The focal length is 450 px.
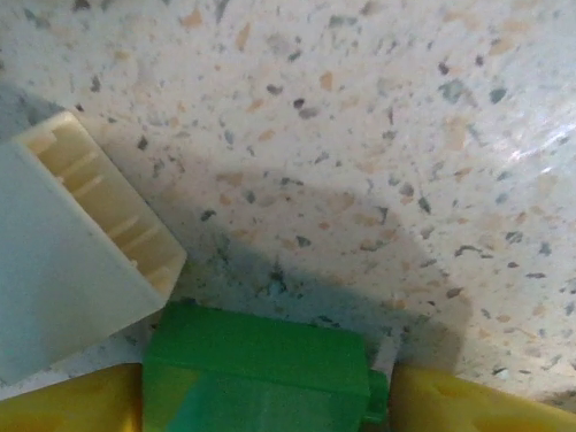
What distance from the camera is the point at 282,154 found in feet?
0.234

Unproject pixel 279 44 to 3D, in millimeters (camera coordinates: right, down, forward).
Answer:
(-1, -24, 64)

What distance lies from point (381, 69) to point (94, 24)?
1.65 inches

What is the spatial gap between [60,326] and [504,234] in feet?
0.243

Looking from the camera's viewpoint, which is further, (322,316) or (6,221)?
(322,316)

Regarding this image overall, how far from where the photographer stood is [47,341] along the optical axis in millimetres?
72

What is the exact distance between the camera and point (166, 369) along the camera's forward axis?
0.240ft

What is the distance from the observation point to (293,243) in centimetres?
7.8

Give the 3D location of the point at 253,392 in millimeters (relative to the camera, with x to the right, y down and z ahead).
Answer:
(-6, 30, 74)

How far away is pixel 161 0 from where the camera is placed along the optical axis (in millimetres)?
62

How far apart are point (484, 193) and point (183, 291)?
5.5 cm

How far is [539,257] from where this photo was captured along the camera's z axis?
0.077 m

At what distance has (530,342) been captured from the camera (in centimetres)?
8.5

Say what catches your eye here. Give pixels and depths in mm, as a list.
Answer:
- green lego [256,405]: 75 mm
- cream lego [21,261]: 64 mm

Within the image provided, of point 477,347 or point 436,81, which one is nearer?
point 436,81

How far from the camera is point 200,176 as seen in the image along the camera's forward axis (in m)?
0.073

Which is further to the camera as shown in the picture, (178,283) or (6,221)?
(178,283)
